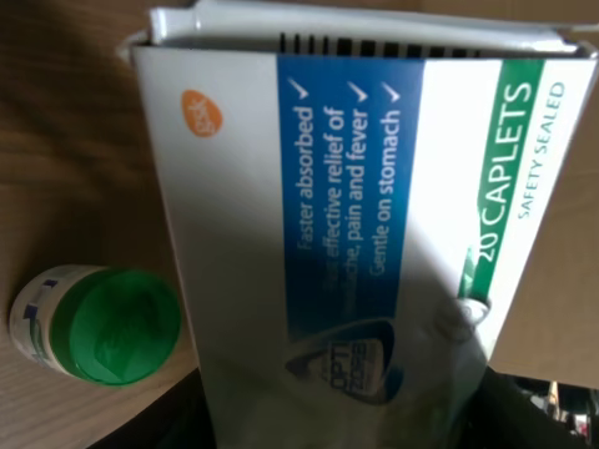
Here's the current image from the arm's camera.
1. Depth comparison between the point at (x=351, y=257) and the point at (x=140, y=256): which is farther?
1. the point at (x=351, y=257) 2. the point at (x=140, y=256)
2
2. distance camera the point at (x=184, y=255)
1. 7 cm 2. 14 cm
1
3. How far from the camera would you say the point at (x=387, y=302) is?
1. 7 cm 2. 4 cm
1
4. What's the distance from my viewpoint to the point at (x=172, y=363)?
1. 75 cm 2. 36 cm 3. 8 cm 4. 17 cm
2
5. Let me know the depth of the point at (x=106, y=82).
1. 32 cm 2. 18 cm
1
